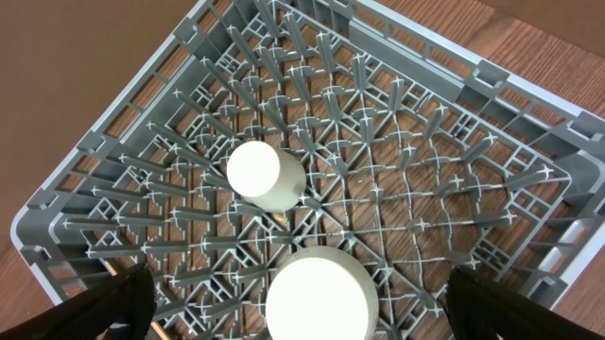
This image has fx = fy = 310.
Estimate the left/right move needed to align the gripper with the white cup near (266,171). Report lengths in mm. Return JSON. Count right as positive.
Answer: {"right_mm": -35}
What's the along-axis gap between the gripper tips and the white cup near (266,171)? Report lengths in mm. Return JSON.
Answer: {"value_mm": 204}
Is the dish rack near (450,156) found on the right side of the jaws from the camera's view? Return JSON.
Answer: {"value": true}
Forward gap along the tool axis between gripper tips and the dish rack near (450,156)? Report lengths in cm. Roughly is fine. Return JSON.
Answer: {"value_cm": 27}
